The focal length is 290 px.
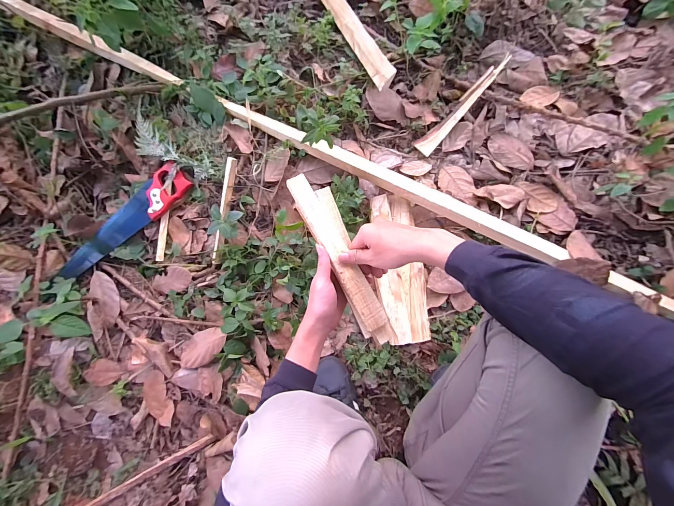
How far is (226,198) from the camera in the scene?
0.701 m

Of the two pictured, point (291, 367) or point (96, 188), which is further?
point (96, 188)

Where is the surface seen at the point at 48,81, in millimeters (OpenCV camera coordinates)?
(-834, -496, 847)

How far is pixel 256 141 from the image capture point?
2.415 feet

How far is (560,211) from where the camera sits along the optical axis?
682 millimetres

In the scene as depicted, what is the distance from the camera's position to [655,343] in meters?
0.234

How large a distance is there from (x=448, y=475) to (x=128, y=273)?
0.808 meters

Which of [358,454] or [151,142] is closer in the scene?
[358,454]

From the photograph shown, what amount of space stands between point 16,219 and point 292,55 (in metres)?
0.843

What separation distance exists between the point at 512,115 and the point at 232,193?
2.414 ft

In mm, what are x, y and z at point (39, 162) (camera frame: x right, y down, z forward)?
(-823, -252, 811)

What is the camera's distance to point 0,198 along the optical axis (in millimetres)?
786

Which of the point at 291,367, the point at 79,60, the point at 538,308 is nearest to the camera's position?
the point at 538,308

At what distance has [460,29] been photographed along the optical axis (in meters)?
0.739

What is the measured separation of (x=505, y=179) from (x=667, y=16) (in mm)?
570

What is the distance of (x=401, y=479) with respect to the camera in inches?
17.88

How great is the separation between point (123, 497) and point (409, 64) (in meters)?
1.242

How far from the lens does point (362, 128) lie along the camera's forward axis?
74.5cm

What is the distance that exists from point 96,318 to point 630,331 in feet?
3.049

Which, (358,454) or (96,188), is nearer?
(358,454)

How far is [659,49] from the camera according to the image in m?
0.710

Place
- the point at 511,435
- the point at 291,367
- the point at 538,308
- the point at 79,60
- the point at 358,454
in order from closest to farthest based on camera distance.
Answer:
the point at 358,454, the point at 538,308, the point at 511,435, the point at 291,367, the point at 79,60

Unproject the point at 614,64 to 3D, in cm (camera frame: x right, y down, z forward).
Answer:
(69.8, -47.5, 73.5)
